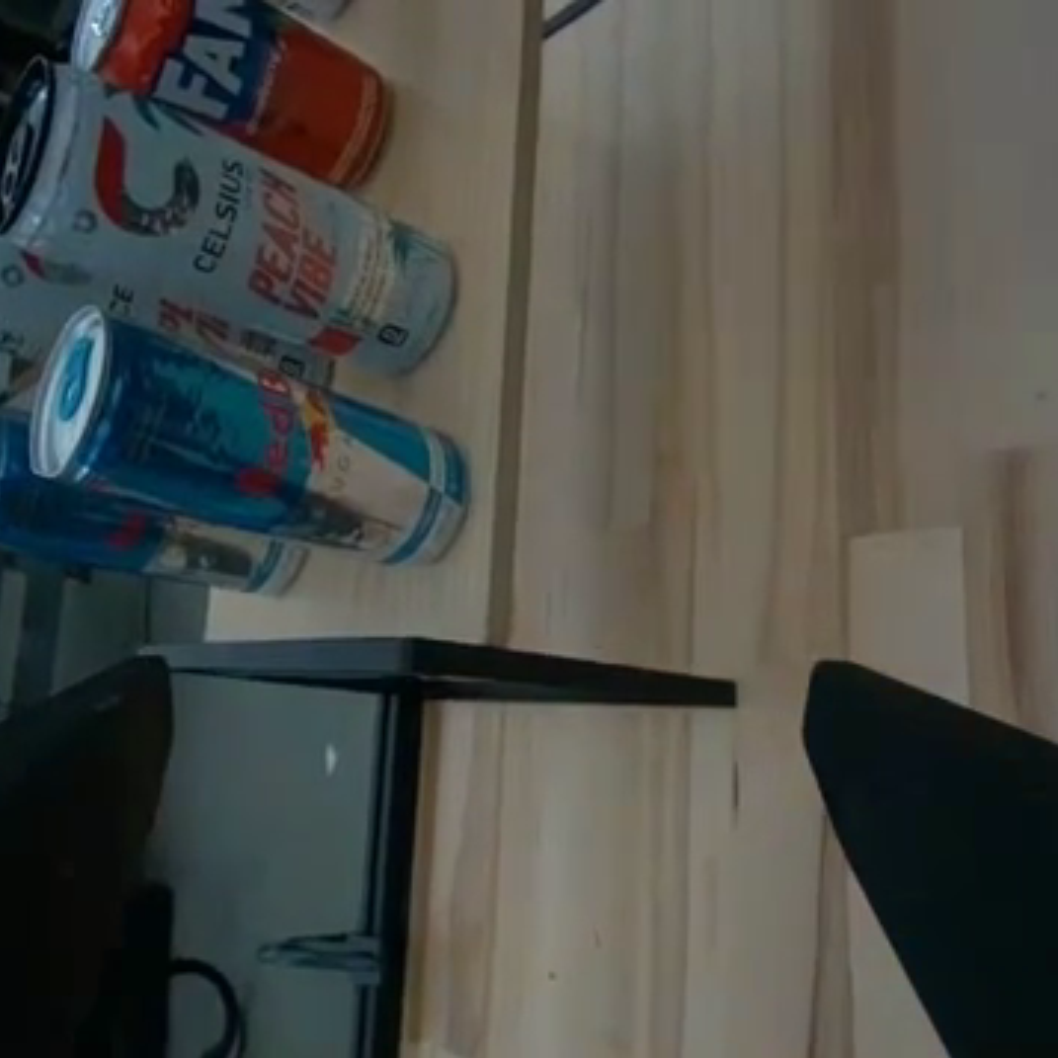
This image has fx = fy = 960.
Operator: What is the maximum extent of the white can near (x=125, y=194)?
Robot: 16 centimeters
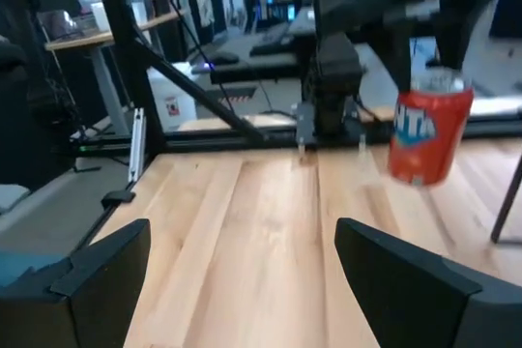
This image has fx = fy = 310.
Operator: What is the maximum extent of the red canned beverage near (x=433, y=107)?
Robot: 12 centimeters
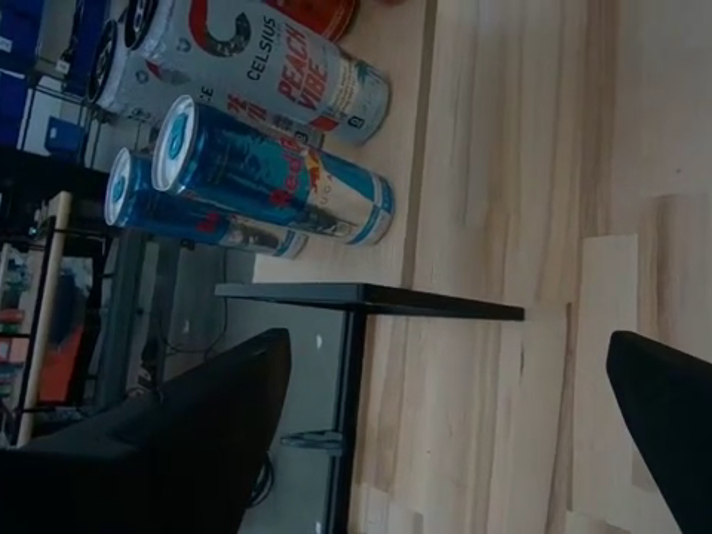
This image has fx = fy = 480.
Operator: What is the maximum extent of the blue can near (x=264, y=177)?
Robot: 14 centimeters
